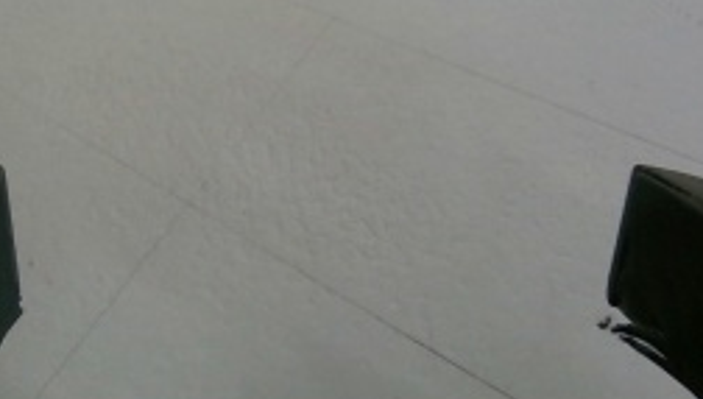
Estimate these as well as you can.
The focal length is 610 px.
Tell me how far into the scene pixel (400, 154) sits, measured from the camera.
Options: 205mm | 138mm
205mm
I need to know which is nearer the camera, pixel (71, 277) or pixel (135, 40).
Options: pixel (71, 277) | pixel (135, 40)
pixel (71, 277)
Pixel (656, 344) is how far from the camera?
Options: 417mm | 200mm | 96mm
96mm
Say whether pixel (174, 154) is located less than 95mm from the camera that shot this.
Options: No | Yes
No
